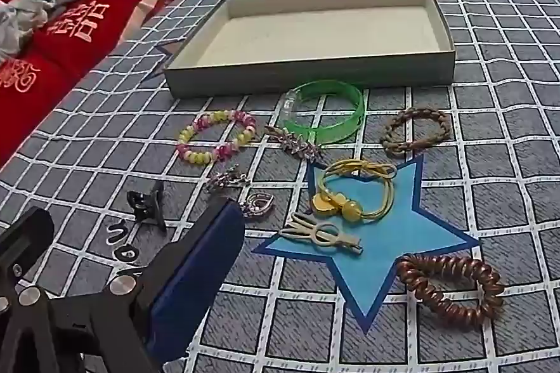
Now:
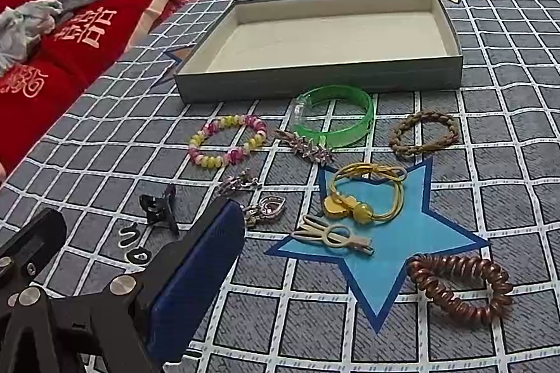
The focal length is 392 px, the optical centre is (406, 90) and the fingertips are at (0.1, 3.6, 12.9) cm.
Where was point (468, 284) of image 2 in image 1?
[458, 284]
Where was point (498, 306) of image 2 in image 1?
[489, 307]
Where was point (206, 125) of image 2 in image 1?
[195, 120]
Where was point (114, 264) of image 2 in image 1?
[102, 262]
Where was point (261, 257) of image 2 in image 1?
[249, 255]
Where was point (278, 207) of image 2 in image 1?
[266, 204]
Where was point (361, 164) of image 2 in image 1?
[351, 161]
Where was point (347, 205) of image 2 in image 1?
[336, 203]
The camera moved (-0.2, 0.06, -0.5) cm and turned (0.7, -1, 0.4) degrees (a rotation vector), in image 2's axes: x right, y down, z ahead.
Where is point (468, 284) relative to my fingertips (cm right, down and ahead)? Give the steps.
Same point in image 1: (458, 284)
Lens distortion: too large to triangulate
Depth by eye ≈ 20.3 cm
Right of the camera ≈ 3.5 cm
Down from the camera ≈ 11.1 cm
From the fingertips = (right, down, depth) − fingertips = (3.5, 11.1, 20.3) − (0.1, 3.6, 12.9) = (3.4, 7.5, 7.4) cm
If I closed now, would that point be between the fingertips? no
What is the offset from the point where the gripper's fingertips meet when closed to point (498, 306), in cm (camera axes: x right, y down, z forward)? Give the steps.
Same point in image 1: (489, 307)
Lens distortion: too large to triangulate
Depth by eye ≈ 18.0 cm
Right of the camera ≈ 4.9 cm
Down from the camera ≈ 11.4 cm
From the fingertips = (right, down, depth) − fingertips = (4.9, 11.4, 18.0) − (0.1, 3.6, 12.9) = (4.8, 7.8, 5.1) cm
If I closed now, would that point be between the fingertips? no
